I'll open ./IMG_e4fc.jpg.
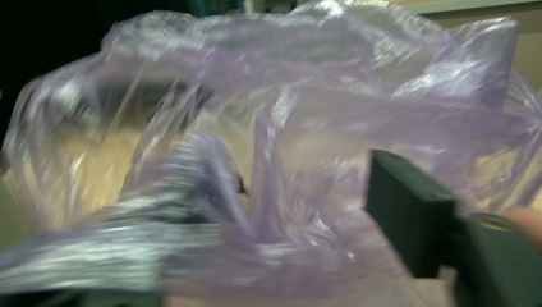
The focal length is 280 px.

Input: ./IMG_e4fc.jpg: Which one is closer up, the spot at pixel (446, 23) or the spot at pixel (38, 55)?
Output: the spot at pixel (38, 55)
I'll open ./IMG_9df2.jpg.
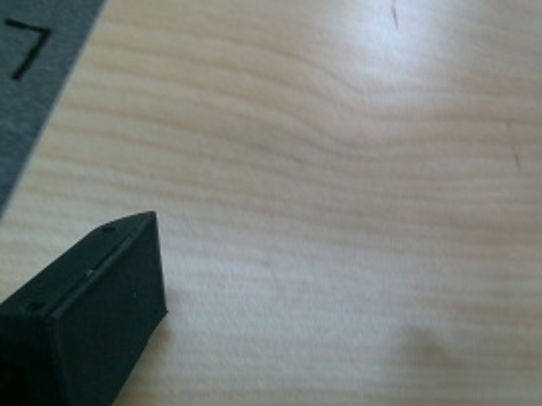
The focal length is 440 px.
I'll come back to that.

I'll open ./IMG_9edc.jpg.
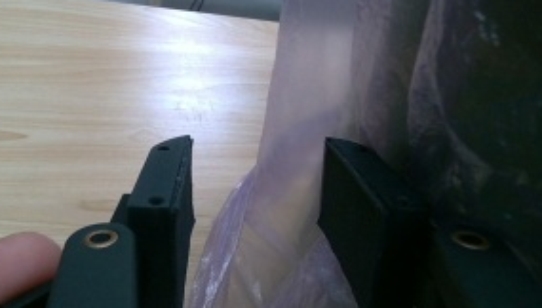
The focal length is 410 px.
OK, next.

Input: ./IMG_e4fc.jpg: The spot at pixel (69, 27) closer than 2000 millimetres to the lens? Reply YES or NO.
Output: YES
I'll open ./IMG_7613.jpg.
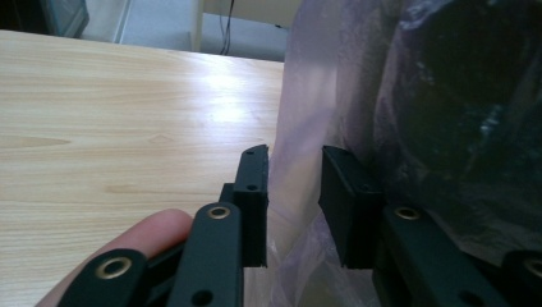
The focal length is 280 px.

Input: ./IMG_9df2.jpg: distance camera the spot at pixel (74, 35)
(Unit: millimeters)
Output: 1058 millimetres
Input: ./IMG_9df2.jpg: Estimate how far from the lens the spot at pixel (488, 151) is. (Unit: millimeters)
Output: 157 millimetres
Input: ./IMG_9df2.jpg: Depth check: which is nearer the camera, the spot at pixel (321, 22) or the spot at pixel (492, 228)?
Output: the spot at pixel (492, 228)
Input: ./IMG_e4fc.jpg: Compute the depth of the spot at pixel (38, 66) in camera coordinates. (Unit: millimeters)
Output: 990 millimetres
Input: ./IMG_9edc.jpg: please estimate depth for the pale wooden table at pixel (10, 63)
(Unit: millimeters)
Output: 276 millimetres
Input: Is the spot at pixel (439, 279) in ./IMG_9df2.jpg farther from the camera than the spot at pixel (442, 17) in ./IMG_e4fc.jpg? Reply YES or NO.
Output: NO
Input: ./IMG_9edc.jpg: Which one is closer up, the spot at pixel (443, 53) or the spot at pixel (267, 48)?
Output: the spot at pixel (443, 53)
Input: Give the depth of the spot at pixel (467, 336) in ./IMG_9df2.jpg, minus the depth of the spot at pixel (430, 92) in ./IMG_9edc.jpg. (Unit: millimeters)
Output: 43 millimetres
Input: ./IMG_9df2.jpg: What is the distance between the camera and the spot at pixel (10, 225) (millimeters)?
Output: 122 millimetres
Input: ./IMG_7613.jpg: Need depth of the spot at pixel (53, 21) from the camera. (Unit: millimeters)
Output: 1110 millimetres
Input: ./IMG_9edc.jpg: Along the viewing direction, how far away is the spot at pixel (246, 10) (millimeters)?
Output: 1930 millimetres
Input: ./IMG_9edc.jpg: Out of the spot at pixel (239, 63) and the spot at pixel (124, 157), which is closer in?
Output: the spot at pixel (124, 157)
